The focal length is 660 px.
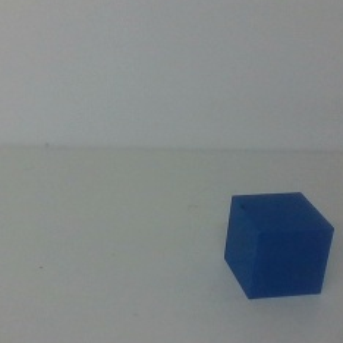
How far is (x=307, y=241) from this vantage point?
43.0 cm

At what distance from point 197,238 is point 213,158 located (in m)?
0.16

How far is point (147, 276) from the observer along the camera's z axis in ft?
1.53

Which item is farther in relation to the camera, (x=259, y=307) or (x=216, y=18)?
(x=216, y=18)

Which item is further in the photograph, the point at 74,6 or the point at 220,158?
the point at 220,158

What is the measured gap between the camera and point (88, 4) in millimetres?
606

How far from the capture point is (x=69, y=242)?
1.643 feet

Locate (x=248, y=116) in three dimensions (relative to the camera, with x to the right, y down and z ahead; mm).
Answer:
(76, -55, 671)

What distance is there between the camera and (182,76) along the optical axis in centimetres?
64.5

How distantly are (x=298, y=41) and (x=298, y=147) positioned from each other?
0.361 feet

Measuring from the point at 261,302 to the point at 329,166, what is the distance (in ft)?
0.84

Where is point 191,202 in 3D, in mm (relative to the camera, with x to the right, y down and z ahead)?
(17, 27, 575)

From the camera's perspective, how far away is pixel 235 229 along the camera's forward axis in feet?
1.51

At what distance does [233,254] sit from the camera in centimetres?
46.7

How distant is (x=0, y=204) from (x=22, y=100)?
132 mm

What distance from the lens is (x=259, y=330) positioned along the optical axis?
41.8 centimetres
